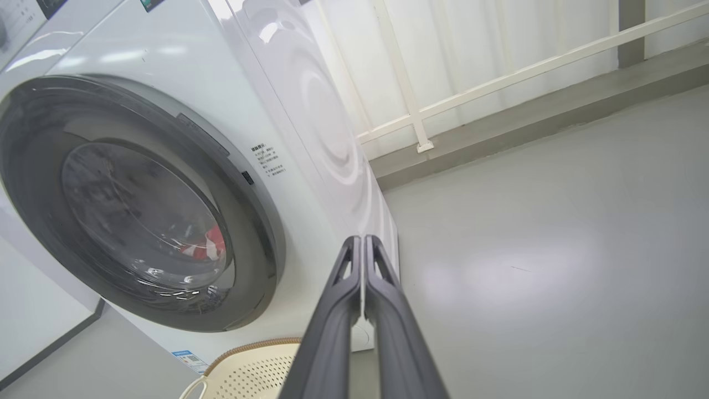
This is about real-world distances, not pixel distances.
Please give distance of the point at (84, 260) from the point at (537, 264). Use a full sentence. Measured in 3D, the distance from the point at (84, 260) to the point at (537, 264) is 37.3in.
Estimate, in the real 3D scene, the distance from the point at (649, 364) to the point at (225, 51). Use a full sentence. The vector from the point at (649, 364) to the point at (225, 51) has a length of 28.8in.
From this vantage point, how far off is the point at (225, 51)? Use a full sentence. In this image, the depth of the point at (225, 51) is roughly 12.3in.
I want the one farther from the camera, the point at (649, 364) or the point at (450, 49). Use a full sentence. Seen from the camera, of the point at (649, 364) and the point at (450, 49) the further one is the point at (450, 49).
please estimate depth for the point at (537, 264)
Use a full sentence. The depth at the point at (537, 264) is 23.9in.
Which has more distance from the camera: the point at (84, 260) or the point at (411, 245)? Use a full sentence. Seen from the camera, of the point at (411, 245) and the point at (84, 260) the further one is the point at (411, 245).
